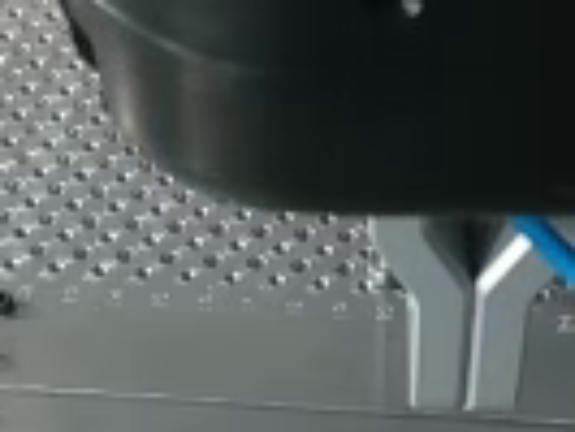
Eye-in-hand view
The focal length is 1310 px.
What depth would a depth sensor at the camera report for point (84, 265)? Give it in centimetres.
=> 59.9
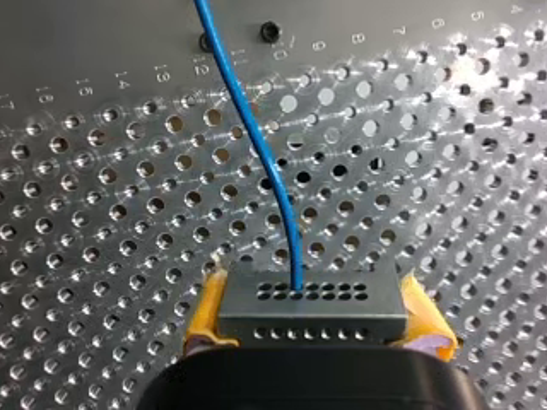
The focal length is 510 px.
What depth would a depth sensor at the camera report for point (69, 207)? Give it in centimetres.
=> 28.0
